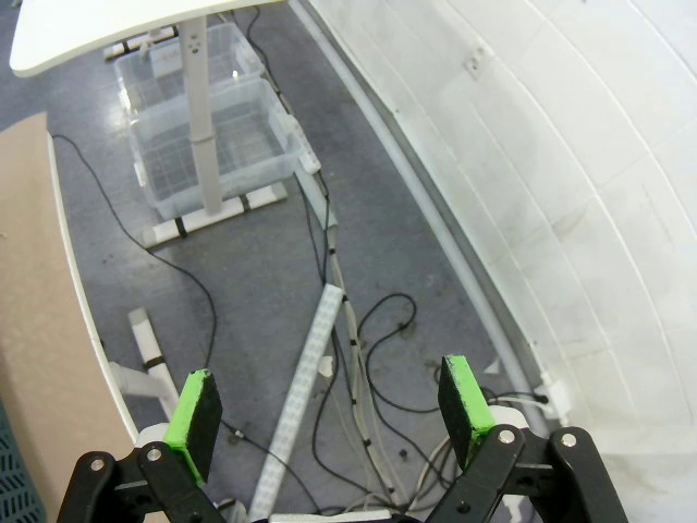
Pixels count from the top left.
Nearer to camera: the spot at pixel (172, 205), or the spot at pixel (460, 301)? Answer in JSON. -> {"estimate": "spot at pixel (172, 205)"}
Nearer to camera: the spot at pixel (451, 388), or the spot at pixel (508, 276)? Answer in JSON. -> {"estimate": "spot at pixel (451, 388)"}
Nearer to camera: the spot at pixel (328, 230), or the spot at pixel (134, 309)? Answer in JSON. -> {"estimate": "spot at pixel (134, 309)"}
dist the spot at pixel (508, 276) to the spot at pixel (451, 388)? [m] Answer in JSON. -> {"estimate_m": 1.23}
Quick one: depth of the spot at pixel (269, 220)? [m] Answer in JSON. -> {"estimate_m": 1.30}
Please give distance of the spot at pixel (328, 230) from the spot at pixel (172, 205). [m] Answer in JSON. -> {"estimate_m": 0.52}
